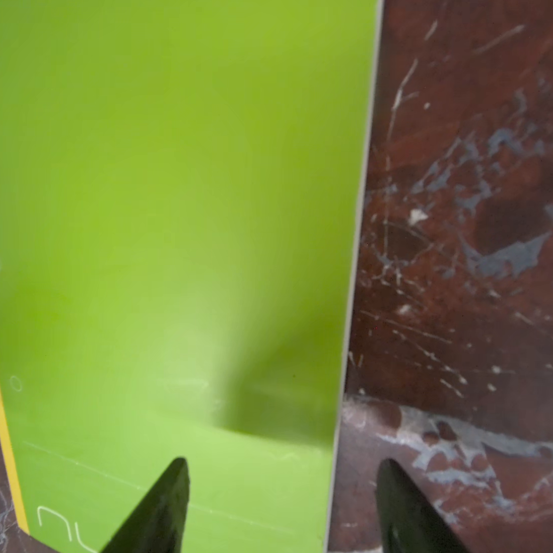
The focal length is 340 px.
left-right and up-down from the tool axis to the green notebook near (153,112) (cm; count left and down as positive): 3.8, -8.4
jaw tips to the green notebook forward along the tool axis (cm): 4.5
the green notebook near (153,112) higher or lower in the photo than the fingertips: higher
